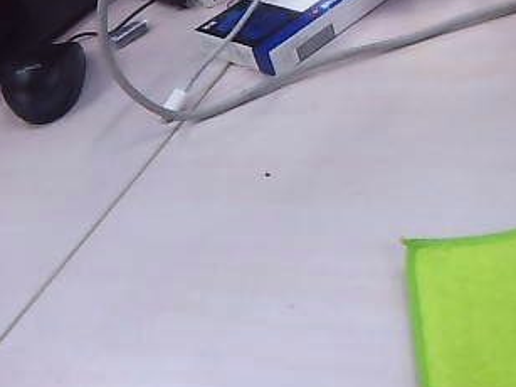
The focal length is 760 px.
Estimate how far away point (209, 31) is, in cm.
60.8
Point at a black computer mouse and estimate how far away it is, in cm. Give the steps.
Location: (42, 84)
Edge pixels: (7, 102), (84, 67)
Size in pixels = sqrt((84 - 7)^2 + (102 - 67)^2) = 85 px
Real size: about 6.6 cm
Distance = focal length * real size / size in pixels = 760 * 6.6 / 85 = 59.0 cm
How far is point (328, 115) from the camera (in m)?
0.516
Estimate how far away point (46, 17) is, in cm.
74.0
